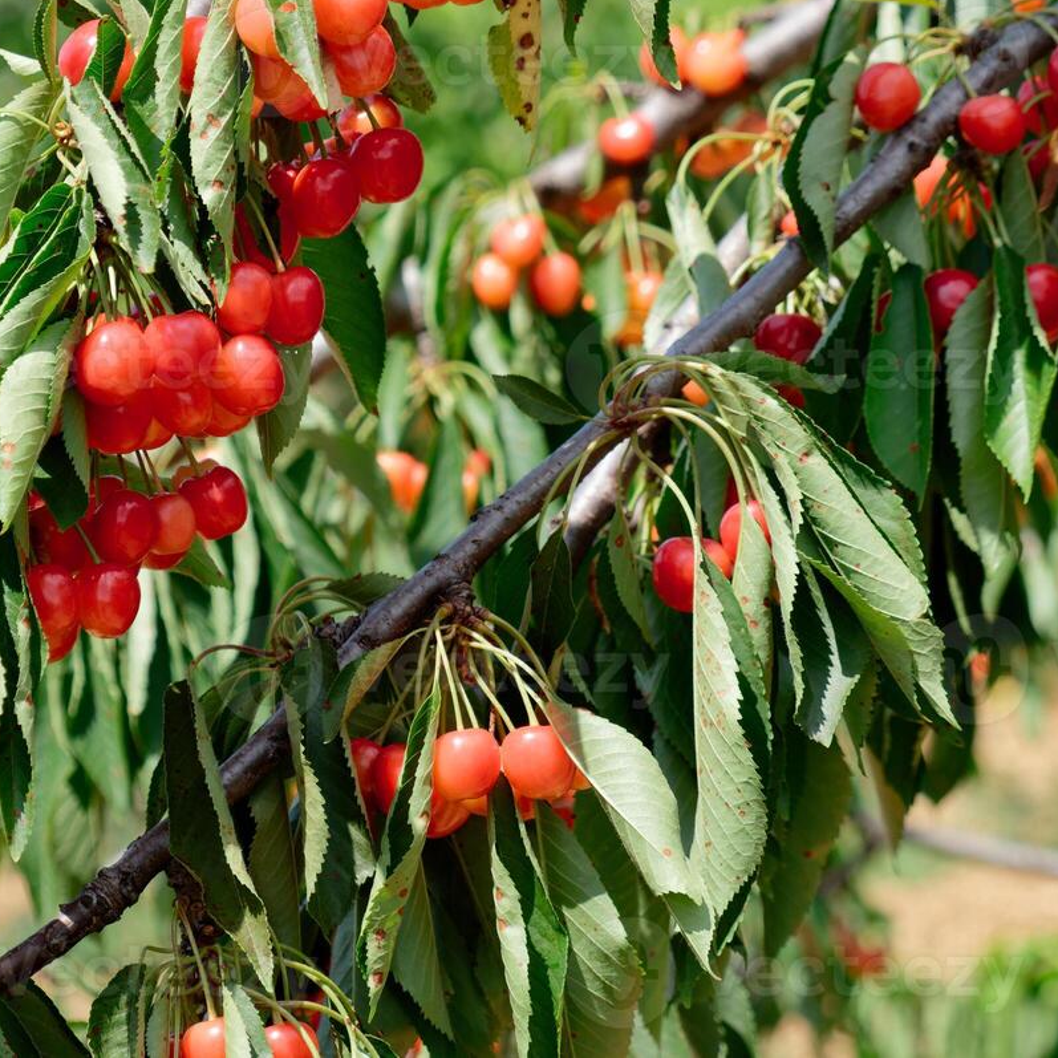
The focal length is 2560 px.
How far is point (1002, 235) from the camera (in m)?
0.858
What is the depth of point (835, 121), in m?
0.852
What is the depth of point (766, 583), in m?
0.741
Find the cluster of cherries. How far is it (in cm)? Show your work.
Pixel: (473, 774)
Edges: (356, 778), (580, 771)
Span in pixels = sqrt((580 - 356)^2 + (778 - 771)^2) = 224 px
Real span ≈ 6.3 cm
Depth = focal length * real span / span in pixels = 2560 * 6.3 / 224 = 72.0 cm
